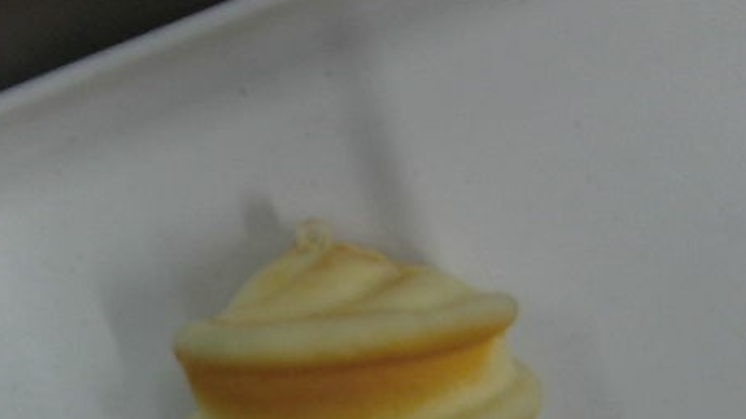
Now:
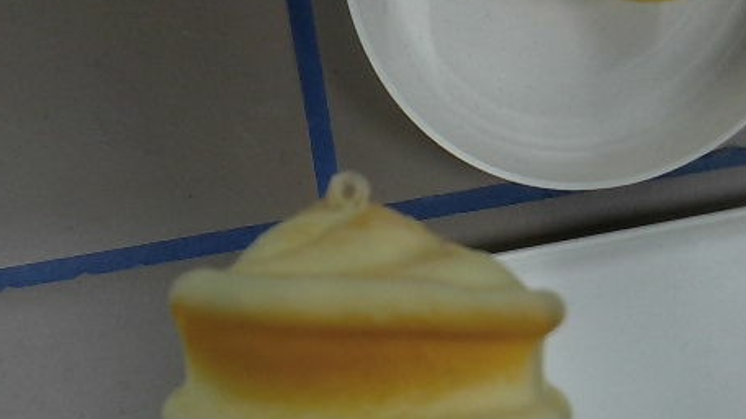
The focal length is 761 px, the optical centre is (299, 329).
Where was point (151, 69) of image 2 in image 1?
out of view
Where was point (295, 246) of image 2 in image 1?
moved
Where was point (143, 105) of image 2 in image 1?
out of view
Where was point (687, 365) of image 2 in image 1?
hidden
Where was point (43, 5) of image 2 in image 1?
out of view
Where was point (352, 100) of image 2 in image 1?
out of view
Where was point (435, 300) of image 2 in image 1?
moved
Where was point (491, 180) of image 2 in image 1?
out of view
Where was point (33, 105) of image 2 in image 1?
out of view
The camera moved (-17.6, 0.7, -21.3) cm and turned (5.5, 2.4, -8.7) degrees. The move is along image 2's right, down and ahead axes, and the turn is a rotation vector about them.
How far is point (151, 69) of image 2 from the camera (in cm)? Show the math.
In image 1: out of view, so can't triangulate
Depth by eye ~ 32.2 cm
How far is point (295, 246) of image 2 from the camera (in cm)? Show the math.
In image 1: it moved, so can't triangulate
Depth by eye ~ 11.2 cm
